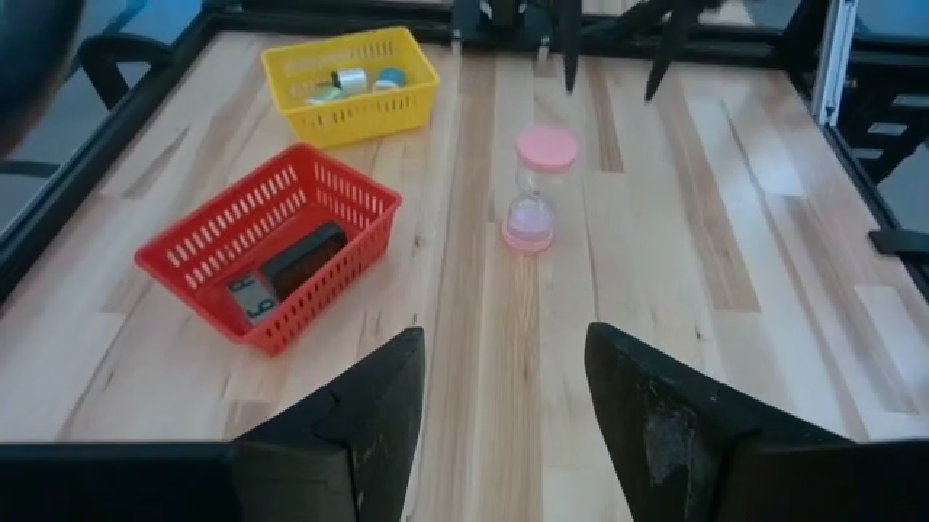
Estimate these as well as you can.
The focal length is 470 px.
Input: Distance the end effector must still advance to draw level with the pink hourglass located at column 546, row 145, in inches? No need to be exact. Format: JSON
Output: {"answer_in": 10}
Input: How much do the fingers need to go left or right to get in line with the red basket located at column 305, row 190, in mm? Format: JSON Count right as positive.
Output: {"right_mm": -151}
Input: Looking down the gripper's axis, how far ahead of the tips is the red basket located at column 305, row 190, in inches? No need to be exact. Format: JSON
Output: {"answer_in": 12}
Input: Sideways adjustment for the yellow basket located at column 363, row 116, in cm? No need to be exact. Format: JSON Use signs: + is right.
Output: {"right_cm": -11}
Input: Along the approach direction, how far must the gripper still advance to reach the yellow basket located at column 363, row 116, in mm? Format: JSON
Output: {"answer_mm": 371}
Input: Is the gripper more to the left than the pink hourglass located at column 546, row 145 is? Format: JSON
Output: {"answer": true}
